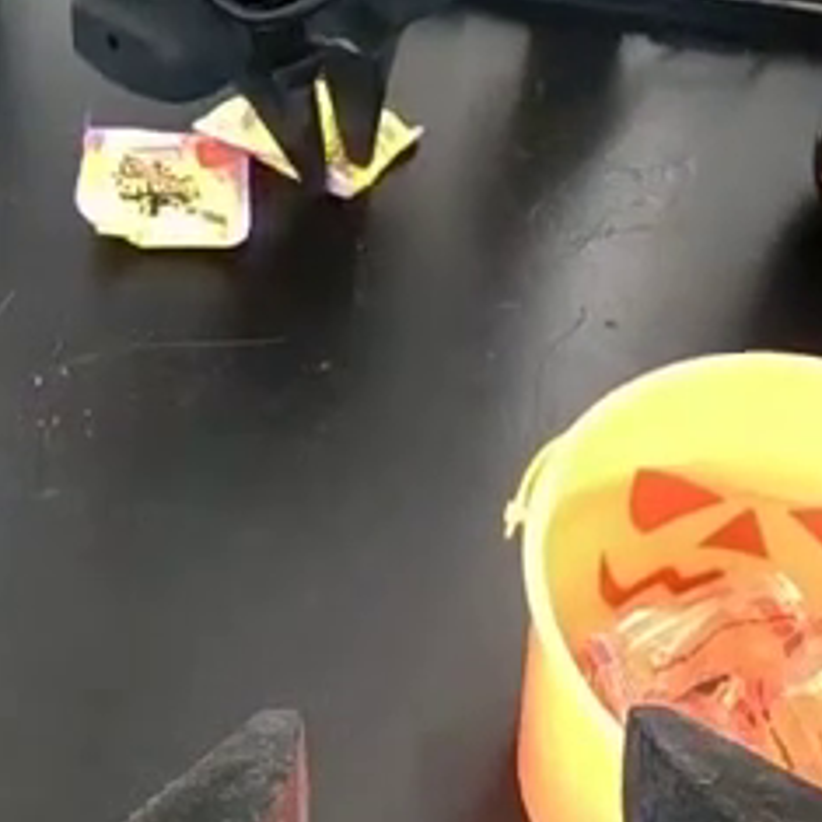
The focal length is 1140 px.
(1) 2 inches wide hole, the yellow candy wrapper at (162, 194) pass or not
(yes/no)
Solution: no
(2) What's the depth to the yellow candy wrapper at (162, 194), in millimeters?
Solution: 485 millimeters
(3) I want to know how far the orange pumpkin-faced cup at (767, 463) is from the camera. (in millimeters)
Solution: 326 millimeters
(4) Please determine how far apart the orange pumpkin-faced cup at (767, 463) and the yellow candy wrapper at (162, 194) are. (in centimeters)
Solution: 28.8 centimeters
